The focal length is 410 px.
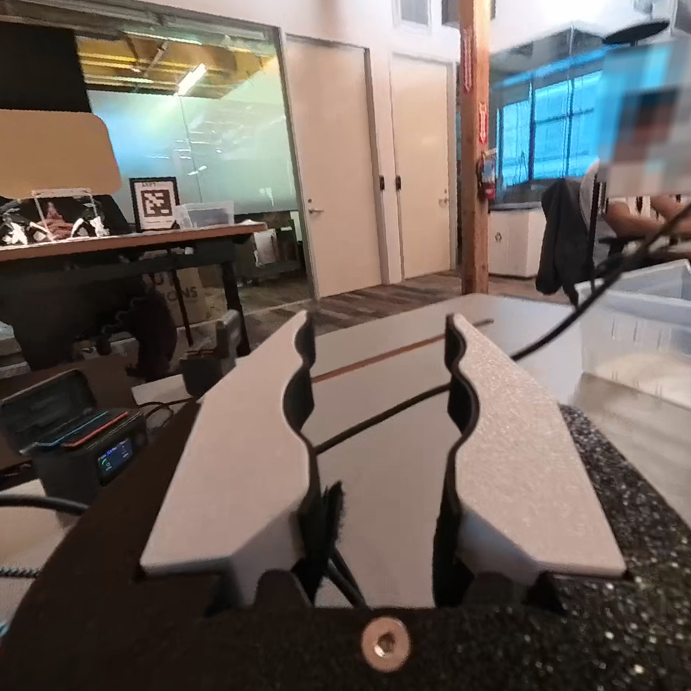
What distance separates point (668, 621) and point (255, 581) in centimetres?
6.0

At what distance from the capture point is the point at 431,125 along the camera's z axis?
485.5cm

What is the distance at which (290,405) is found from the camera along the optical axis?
0.315 feet

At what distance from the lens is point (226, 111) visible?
12.233 ft

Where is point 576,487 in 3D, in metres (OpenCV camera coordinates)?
(0.042, 0.026, 0.070)

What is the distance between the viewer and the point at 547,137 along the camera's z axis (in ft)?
15.868

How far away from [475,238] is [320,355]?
11.329ft

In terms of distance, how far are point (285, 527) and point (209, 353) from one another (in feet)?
1.541

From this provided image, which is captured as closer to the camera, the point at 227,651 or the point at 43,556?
the point at 227,651

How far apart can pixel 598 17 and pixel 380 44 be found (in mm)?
2188

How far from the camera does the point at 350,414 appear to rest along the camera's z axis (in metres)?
0.430

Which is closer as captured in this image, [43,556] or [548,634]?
[548,634]

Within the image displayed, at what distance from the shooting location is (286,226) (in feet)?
14.049

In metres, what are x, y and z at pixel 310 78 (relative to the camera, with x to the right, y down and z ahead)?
(-0.310, -2.495, 3.997)

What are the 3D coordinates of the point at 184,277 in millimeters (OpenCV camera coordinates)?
(-1438, -603, 3902)

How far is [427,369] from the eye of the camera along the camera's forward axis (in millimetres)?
523

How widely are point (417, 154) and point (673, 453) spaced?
5103 mm

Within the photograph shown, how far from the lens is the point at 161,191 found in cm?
248.4

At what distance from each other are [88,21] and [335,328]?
9.152 ft

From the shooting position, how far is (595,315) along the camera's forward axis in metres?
0.418
